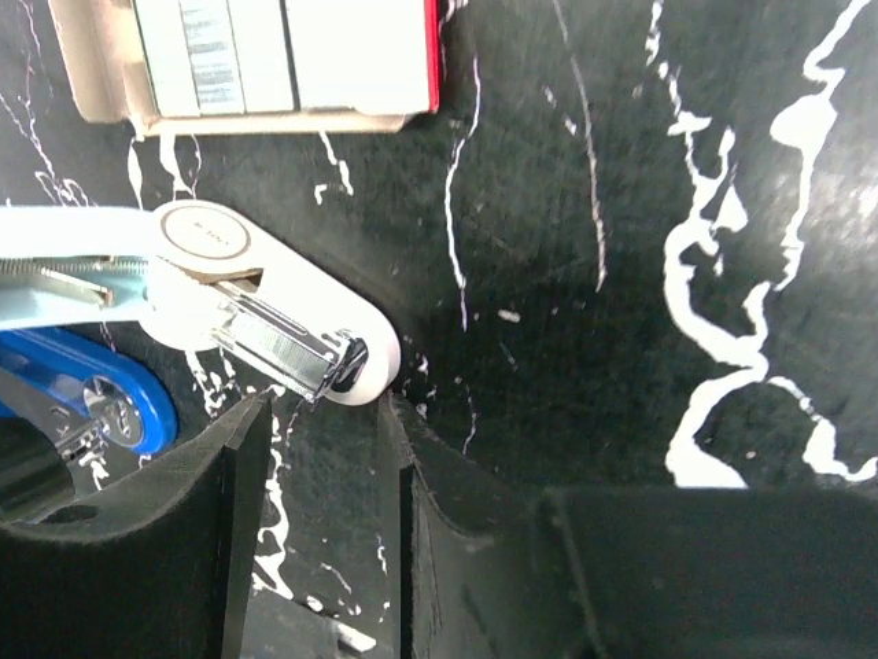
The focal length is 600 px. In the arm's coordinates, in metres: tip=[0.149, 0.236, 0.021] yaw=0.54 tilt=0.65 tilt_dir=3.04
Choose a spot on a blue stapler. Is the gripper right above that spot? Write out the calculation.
Blue stapler: at (10, 401)
Spot straight below the gripper: (328, 398)
Gap right in the picture ≈ -0.106 m
Gap up in the picture ≈ -0.024 m
Picture right, in the arm's axes = (cos(yaw), sin(yaw)) = (cos(0.54), sin(0.54)) = (0.858, 0.514)
Picture up, in the arm's axes = (-sin(yaw), cos(yaw)) = (-0.514, 0.858)
Move = gap right × picture right + gap up × picture up = -0.106 × (0.858, 0.514) + (-0.024) × (-0.514, 0.858) = (-0.079, -0.075) m
New position = tip + move = (0.149, 0.236) + (-0.079, -0.075) = (0.070, 0.161) m
Distance to move = √((-0.079)² + (-0.075)²) = 0.109 m
Lined up (within 0.02 m)? 0.109 ≥ 0.02, so no
